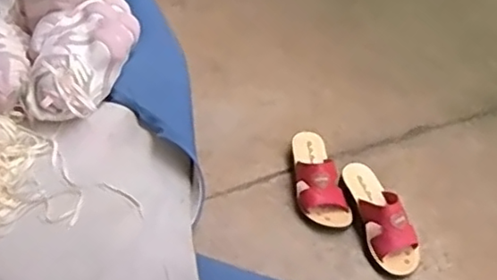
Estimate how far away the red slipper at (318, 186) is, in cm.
116.8
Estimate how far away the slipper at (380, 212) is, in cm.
110.0
